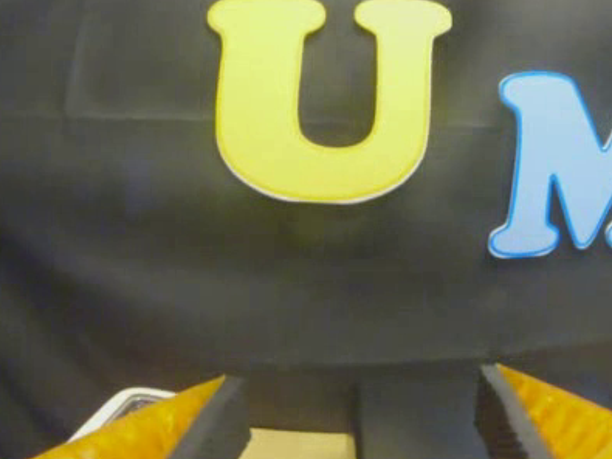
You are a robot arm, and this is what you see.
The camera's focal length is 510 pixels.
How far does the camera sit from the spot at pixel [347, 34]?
0.650 m
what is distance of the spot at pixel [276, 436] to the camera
0.765 m
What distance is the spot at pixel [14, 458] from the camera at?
0.880 m
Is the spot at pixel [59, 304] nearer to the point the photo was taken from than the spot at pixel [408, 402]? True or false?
false
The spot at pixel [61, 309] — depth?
0.738 m
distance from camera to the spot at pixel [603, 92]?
0.646 m
